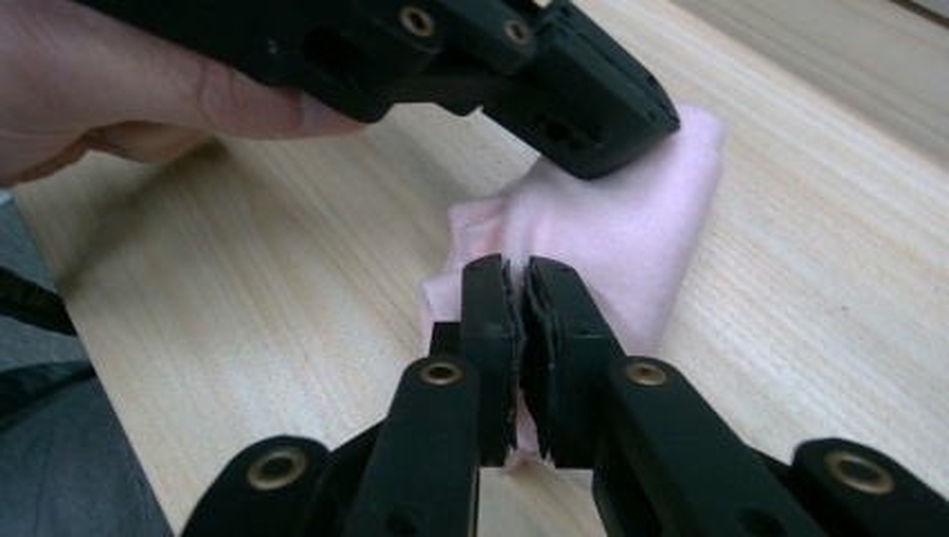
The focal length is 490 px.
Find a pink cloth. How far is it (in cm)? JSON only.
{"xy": [614, 224], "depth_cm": 9.3}
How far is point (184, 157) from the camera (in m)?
0.17
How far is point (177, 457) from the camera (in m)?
0.13
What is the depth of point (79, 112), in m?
0.08
